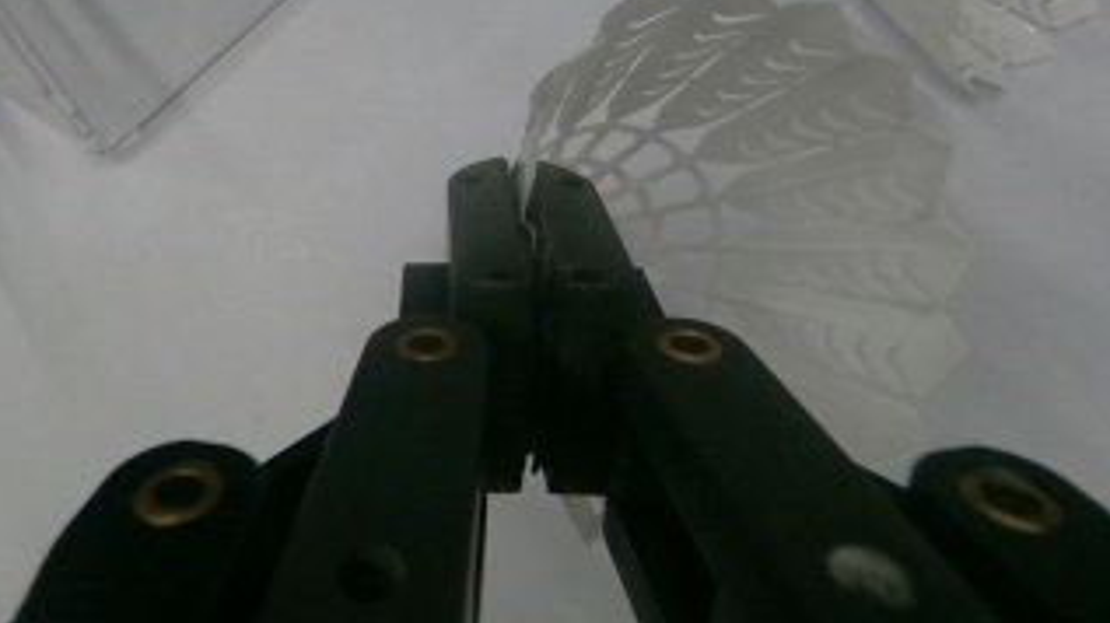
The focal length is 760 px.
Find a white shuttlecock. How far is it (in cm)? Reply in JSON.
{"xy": [737, 127], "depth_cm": 14.1}
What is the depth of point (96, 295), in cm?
19.2
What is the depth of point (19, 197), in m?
0.213
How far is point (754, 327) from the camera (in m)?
0.136
